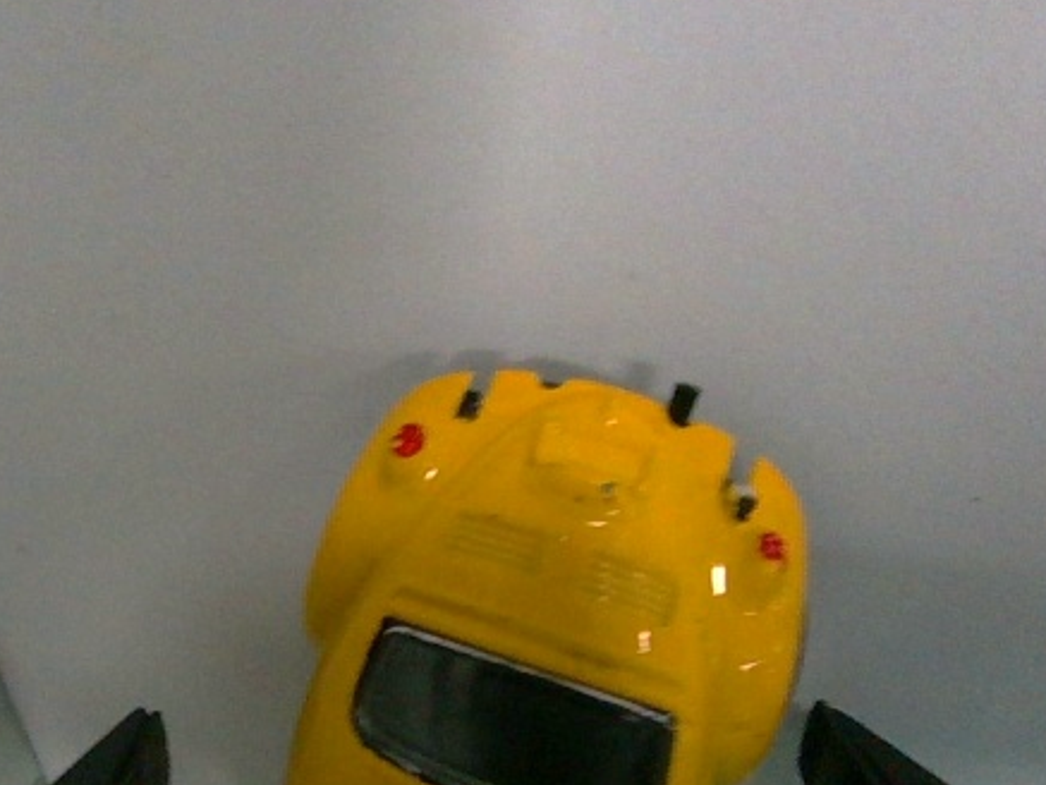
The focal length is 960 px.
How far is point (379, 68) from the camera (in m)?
0.089
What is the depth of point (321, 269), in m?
0.100
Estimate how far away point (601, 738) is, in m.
0.078
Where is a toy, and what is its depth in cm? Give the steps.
Location: (556, 609)
Opposite edges: (308, 695), (755, 765)
Size in pixels = √((755 − 308)² + (765 − 695)²) = 452 px
True size ≈ 4.1 cm
Depth = focal length × true size / size in pixels = 960 × 4.1 / 452 = 8.7 cm
